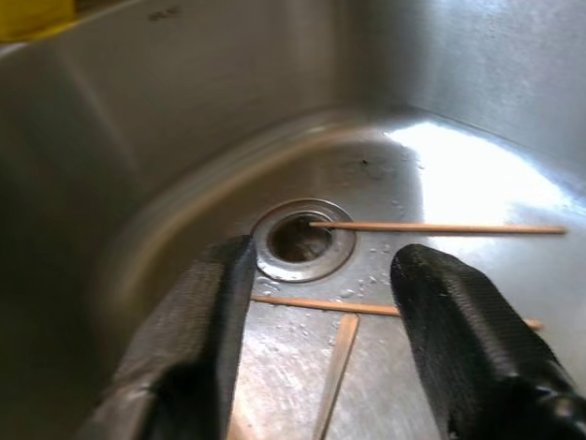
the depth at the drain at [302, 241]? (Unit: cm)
38.1 cm.
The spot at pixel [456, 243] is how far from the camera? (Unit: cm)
33.4 cm.
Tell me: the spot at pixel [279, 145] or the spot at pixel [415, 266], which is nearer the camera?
The spot at pixel [415, 266].
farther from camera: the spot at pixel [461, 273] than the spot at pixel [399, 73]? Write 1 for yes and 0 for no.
0
